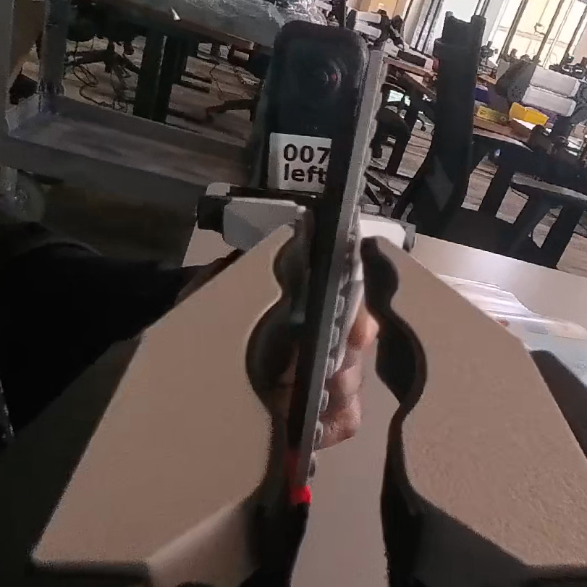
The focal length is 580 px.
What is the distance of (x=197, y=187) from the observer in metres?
2.083

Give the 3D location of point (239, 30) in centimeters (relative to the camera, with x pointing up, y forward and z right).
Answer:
(78.5, 175.0, -15.4)

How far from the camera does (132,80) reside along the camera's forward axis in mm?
3828

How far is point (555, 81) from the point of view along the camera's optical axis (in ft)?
5.862

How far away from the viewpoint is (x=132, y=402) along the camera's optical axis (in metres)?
0.086

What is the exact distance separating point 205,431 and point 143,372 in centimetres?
1.7

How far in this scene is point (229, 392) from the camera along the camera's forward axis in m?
0.087

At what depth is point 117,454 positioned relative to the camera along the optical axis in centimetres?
7.8

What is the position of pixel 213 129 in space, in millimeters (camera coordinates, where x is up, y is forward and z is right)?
(1105, 3956, -514)

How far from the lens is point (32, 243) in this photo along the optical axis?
13.08 inches

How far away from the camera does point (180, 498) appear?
2.84 inches

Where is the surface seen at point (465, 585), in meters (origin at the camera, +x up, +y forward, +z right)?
(-0.035, 0.069, 0.021)

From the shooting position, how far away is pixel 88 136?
231.0 cm
